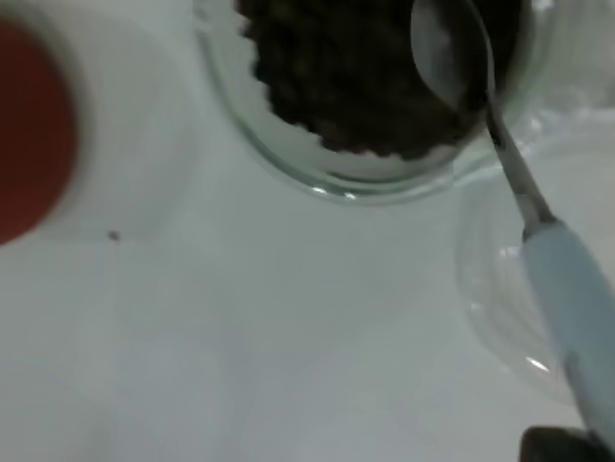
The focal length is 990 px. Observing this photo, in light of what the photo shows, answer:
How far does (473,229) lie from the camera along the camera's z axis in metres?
0.307

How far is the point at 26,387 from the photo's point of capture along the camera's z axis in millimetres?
431

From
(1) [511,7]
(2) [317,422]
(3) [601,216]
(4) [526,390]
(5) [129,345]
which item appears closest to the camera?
(1) [511,7]

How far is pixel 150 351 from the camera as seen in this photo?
15.26 inches

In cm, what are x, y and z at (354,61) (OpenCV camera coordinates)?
(1.1, -4.1, 24.0)

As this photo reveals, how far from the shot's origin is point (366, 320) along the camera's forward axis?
1.099 feet

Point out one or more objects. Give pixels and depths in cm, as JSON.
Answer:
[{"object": "blue spoon", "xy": [604, 335], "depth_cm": 12.5}]

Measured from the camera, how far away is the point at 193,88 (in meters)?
0.344

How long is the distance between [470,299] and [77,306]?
0.169 m

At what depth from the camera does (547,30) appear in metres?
0.279

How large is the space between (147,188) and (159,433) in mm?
103

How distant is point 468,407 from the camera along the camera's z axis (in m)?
0.325

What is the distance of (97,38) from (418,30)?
16.2 centimetres

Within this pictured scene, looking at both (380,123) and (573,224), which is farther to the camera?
(573,224)

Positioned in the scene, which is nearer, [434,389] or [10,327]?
[434,389]

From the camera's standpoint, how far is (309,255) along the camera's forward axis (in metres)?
0.339

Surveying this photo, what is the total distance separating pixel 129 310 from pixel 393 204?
0.126 meters

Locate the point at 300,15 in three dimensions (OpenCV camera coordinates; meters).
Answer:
(-0.002, -0.052, 0.240)
